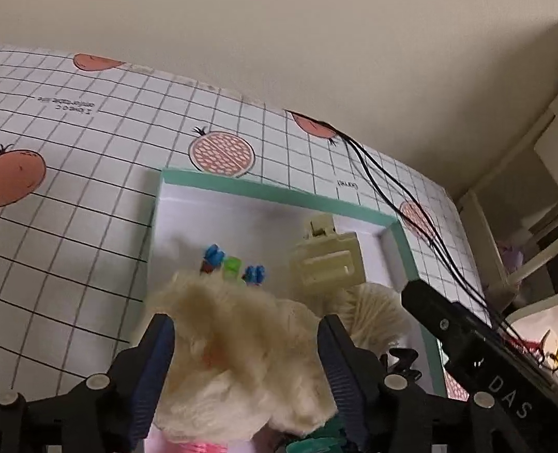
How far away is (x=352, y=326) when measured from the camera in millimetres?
212

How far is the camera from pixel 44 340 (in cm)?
14.2

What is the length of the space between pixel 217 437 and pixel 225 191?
0.584 feet

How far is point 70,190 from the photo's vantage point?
20.5 cm

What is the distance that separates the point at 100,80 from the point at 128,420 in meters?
0.35

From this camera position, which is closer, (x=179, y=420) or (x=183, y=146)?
(x=179, y=420)

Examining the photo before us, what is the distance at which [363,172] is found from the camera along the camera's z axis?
0.39 m

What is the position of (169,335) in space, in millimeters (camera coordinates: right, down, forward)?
(-37, 37, 99)

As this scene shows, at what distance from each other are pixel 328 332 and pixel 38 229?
7.96 inches

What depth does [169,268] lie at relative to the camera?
205mm

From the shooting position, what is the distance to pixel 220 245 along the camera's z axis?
0.23 meters

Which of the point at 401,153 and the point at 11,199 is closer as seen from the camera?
the point at 11,199

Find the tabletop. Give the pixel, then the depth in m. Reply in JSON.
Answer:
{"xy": [39, 299], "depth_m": 0.153}

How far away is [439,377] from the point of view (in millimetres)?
221

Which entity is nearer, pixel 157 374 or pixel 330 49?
pixel 157 374

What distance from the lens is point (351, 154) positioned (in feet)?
1.32

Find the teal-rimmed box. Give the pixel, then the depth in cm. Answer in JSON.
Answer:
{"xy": [276, 190], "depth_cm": 25.9}

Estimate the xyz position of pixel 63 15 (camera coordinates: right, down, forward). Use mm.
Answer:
(-276, -293, 281)

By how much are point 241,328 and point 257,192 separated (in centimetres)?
14.5
